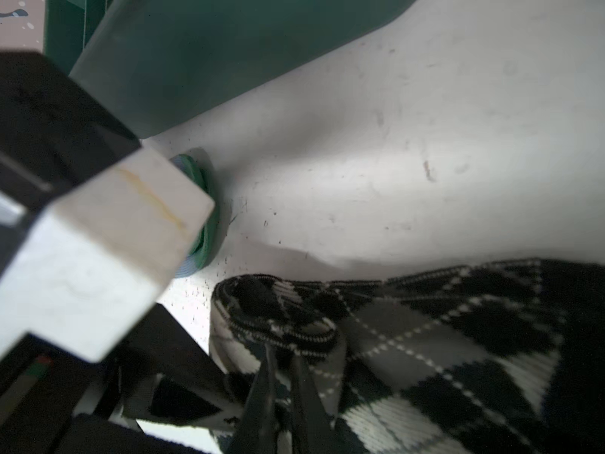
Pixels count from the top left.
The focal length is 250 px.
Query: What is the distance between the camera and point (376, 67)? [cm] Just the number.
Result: 11.3
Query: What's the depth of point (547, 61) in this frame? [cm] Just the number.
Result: 8.2
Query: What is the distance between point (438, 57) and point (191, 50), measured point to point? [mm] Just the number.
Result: 110
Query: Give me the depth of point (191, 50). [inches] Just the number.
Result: 4.7
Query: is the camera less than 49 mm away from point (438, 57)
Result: no
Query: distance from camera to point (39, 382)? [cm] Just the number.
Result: 7.2
